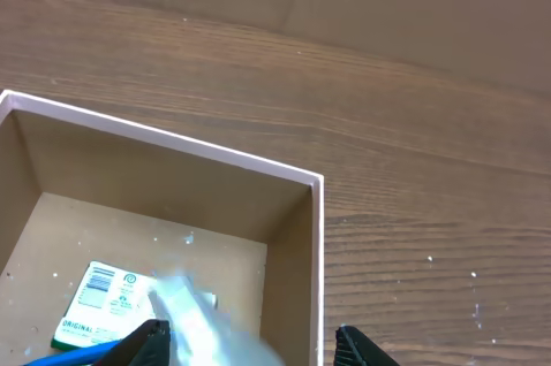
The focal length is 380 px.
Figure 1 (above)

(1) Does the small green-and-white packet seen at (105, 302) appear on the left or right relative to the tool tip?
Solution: left
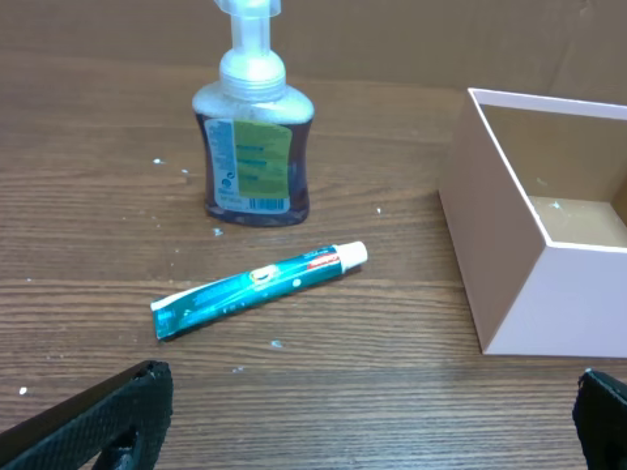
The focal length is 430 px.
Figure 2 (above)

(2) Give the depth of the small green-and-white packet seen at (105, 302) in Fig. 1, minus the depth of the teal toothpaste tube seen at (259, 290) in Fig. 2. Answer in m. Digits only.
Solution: -0.051
